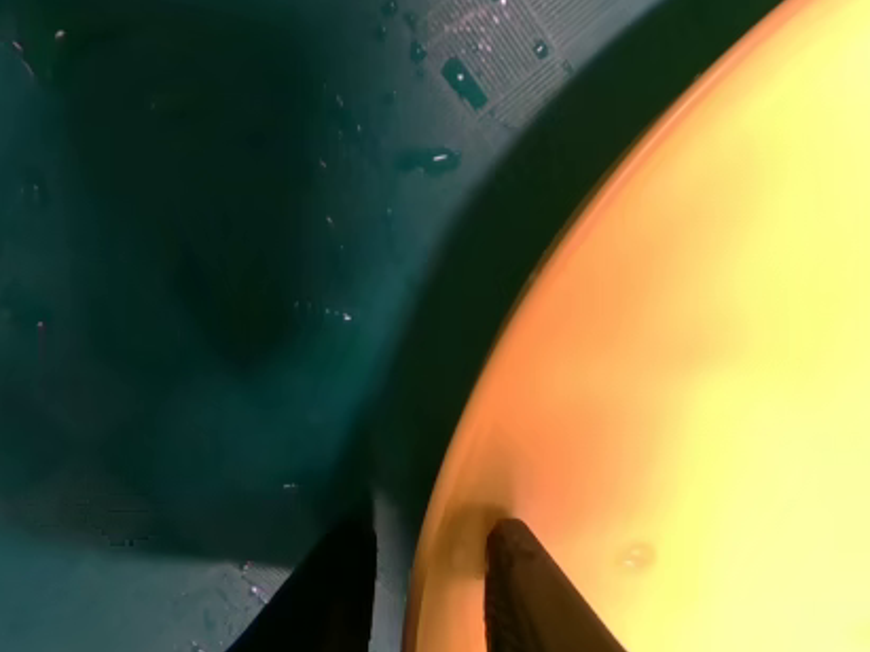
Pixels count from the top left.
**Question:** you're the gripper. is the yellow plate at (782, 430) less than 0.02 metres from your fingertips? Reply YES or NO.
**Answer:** NO.

